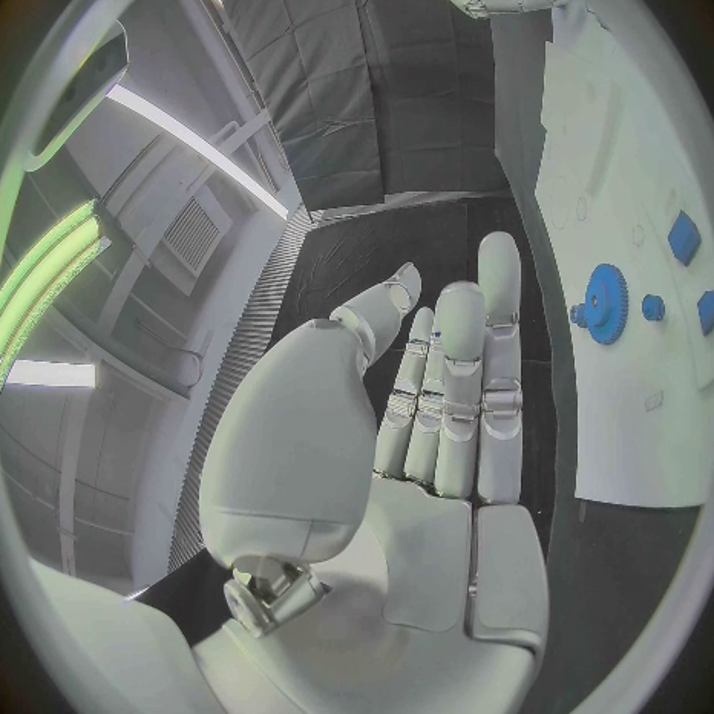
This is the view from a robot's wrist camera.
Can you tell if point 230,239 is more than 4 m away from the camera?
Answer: No
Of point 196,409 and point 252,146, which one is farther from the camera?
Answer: point 252,146
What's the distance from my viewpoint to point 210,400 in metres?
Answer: 1.16
